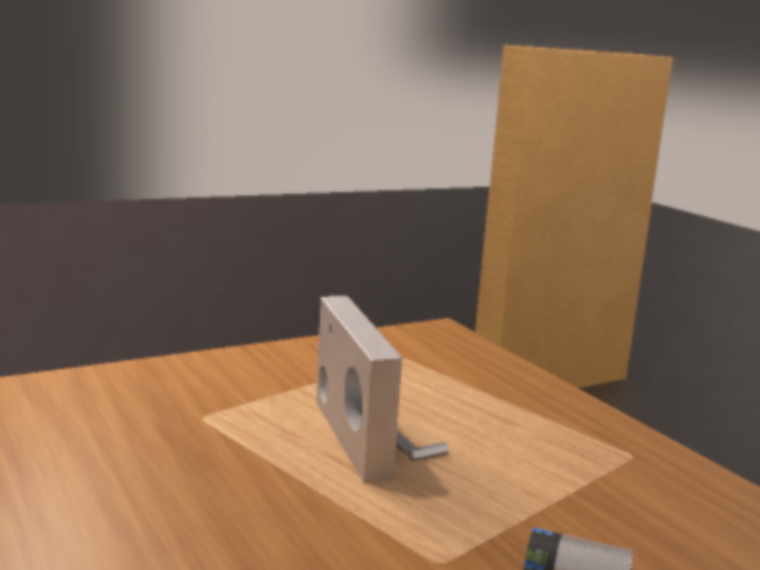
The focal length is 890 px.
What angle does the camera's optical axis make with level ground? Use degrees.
16°
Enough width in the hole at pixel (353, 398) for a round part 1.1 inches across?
yes
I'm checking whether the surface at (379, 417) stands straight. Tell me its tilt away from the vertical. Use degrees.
0°
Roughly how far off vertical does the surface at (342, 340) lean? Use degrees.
2°
